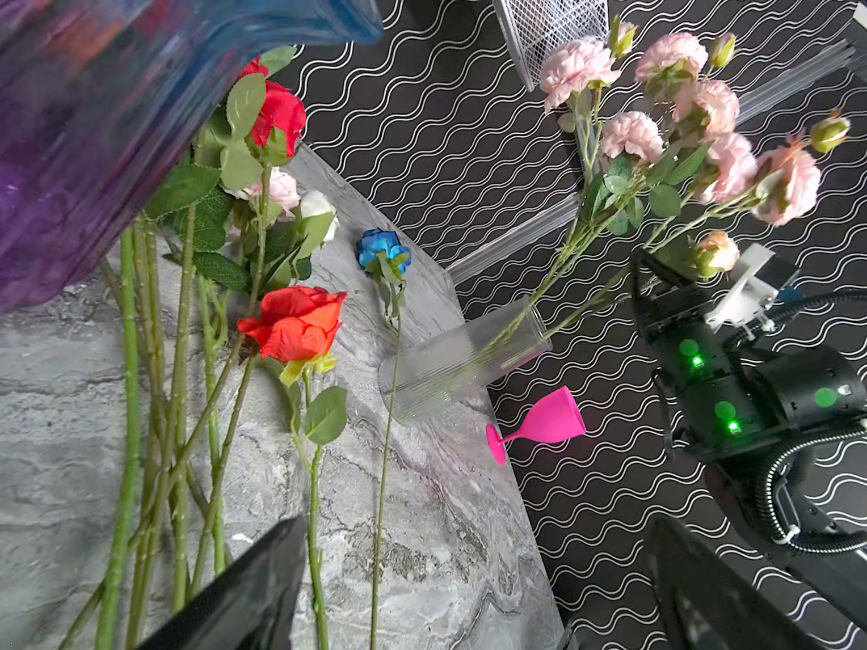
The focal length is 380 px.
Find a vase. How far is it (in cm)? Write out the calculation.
Position in the image: (445, 370)
Opposite edges: (383, 397), (546, 327)
Span in pixels = √((546 - 383)² + (397 - 327)²) = 177 px
True span ≈ 20.7 cm
Distance = focal length · true span / span in pixels = 380 · 20.7 / 177 = 44.4 cm
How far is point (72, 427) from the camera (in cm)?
19.0
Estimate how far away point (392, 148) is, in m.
0.648
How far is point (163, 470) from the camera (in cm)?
19.5
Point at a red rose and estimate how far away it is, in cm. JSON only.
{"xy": [293, 332], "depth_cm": 27.2}
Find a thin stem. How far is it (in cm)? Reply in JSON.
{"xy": [377, 568], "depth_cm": 32.7}
